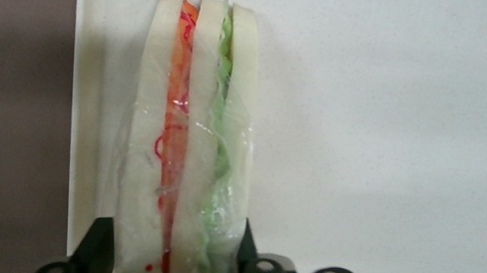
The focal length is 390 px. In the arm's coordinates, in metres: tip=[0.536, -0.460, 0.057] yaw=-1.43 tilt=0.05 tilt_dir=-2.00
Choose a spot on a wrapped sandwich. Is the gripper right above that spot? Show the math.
Wrapped sandwich: at (189, 161)
Spot straight below the gripper: (194, 229)
Error right in the image: about -0.001 m
Error up in the image: about 0.037 m
Image right, in the arm's axes = (cos(yaw), sin(yaw)) = (cos(-1.43), sin(-1.43)) = (0.140, -0.990)
Image up, in the arm's axes = (-sin(yaw), cos(yaw)) = (0.990, 0.140)
Move = error right * image right + error up * image up = -0.001 * (0.140, -0.990) + 0.037 * (0.990, 0.140) = (0.036, 0.006) m
New position = tip + move = (0.536, -0.460) + (0.036, 0.006) = (0.572, -0.454) m
Length of the move = sqrt(0.036^2 + 0.006^2) = 0.036 m
Lined up (within 0.02 m)? 0.036 >= 0.02, so no
